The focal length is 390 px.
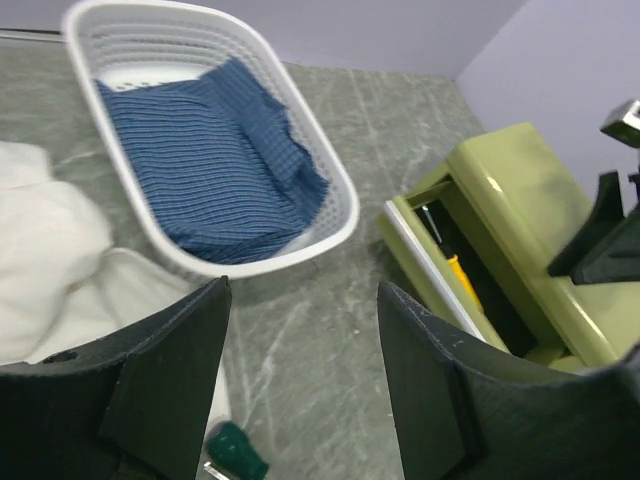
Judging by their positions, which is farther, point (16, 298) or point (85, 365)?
point (16, 298)

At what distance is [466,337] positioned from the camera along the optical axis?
0.09 meters

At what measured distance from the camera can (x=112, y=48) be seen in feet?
1.50

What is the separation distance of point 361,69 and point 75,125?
0.53m

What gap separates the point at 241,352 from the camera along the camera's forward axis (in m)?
0.40

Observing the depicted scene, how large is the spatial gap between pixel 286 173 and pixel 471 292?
26.5 cm

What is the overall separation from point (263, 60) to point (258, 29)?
0.357 ft

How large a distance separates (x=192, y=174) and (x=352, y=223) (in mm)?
179

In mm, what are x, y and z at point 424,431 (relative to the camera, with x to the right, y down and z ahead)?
(23, 41, 85)

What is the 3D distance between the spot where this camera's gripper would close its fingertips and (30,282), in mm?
264

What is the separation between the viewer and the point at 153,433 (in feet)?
0.27

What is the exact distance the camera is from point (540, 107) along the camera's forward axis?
827 millimetres

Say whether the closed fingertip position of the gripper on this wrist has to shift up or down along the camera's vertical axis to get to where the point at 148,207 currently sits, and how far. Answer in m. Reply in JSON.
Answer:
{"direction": "up", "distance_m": 0.051}

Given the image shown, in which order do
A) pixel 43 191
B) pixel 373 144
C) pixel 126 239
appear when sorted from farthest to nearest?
1. pixel 373 144
2. pixel 126 239
3. pixel 43 191

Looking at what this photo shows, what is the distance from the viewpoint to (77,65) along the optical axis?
1.196 feet

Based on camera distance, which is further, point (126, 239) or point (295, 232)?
point (295, 232)

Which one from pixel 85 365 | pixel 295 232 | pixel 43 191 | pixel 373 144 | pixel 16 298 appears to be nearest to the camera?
pixel 85 365

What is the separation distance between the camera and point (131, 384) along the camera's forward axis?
0.237 feet

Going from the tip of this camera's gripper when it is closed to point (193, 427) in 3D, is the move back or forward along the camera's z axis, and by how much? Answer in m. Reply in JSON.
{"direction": "back", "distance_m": 0.041}

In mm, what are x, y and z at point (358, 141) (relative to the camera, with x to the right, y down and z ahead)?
(67, -169, 656)

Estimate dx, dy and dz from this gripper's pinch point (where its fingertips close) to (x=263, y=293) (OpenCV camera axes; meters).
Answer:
(-0.056, 0.040, 0.295)

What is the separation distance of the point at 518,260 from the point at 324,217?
0.23m

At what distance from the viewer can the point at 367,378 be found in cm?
45.5

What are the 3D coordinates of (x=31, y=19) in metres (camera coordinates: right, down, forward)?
(-0.334, -0.260, 0.452)

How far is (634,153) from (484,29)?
0.39 metres

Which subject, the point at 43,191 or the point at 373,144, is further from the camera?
the point at 373,144

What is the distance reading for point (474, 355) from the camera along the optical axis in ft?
0.26
